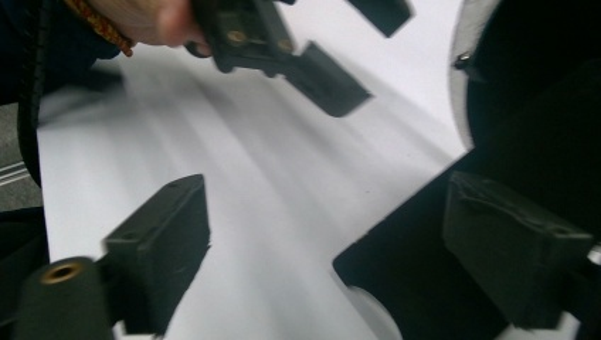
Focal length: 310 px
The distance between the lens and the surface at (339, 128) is 9.0 in.
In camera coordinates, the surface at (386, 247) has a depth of 5.3 in.
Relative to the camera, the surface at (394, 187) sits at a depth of 7.6 in.
